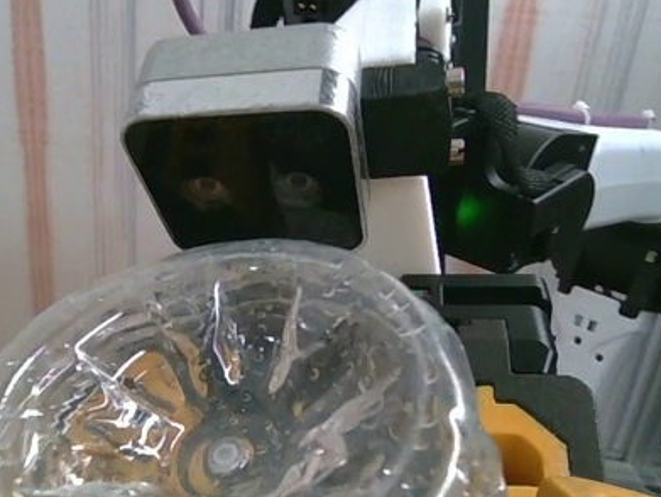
1. What is the distance between the camera and the spot at pixel <267, 218>? Answer in a sentence.
The spot at pixel <267, 218> lies at roughly 130 millimetres from the camera.
2. distance from camera to the spot at pixel <230, 60>? Answer in a sentence.
The distance from the camera to the spot at pixel <230, 60> is 115 millimetres.
3. I need to know: is the spot at pixel <220, 163> nearer the camera than the spot at pixel <560, 78> is? Reply YES or NO.
YES.
4. Compute the depth of the spot at pixel <650, 399> in camera coordinates. Answer in a sentence.
Looking through the camera, the spot at pixel <650, 399> is about 837 millimetres away.
5. Please report the distance between the lens and the spot at pixel <54, 401>. Answer in a sentence.
The estimated depth of the spot at pixel <54, 401> from the camera is 78 millimetres.
6. Please tell me the depth of the spot at pixel <523, 254> as seen from the camera. Answer in a sentence.
The spot at pixel <523, 254> has a depth from the camera of 256 millimetres.
